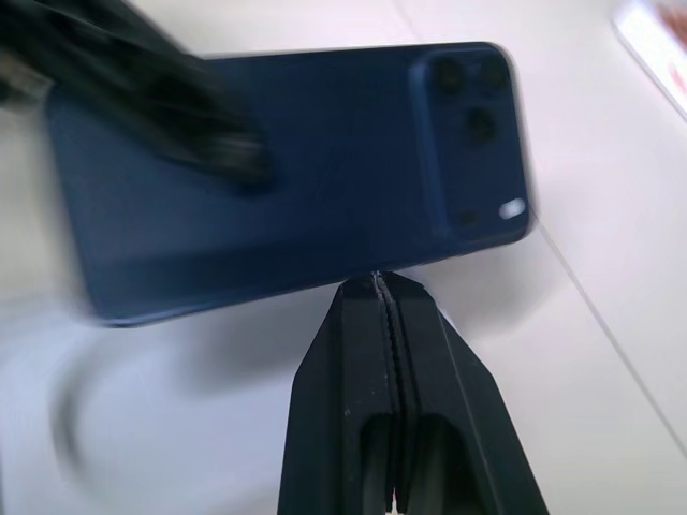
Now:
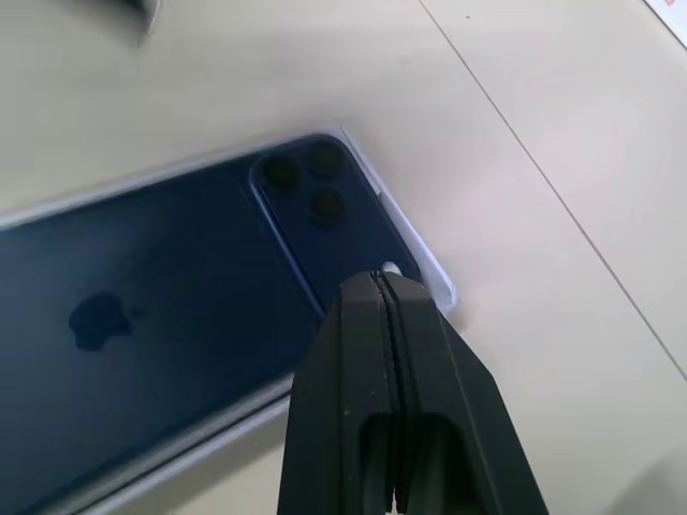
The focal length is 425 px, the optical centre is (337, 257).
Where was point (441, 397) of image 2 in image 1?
on the gripper
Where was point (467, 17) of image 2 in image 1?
hidden
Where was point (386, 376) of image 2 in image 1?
on the gripper
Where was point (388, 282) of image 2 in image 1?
on the gripper
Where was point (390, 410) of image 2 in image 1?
on the gripper
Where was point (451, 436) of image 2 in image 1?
on the gripper
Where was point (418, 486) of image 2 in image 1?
on the gripper
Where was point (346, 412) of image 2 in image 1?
on the gripper
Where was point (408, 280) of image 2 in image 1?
on the gripper
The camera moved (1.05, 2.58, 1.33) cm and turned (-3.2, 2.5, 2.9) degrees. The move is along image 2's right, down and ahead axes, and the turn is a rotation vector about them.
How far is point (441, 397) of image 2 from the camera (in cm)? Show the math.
Match in image 1: it moves with the camera, so can't triangulate
Depth ≈ 6.0 cm
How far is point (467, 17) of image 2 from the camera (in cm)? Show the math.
Match in image 1: hidden, so can't triangulate
Depth ≈ 29.6 cm
